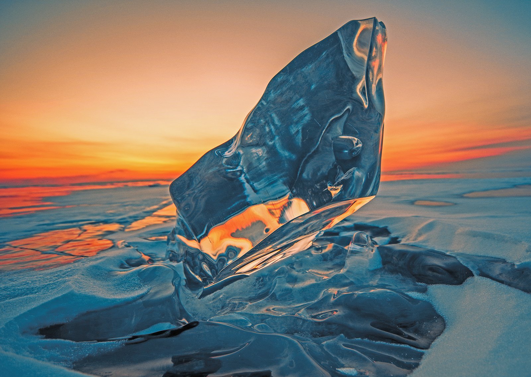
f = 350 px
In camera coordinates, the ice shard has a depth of 0.648m.
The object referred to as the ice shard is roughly 0.600m long.
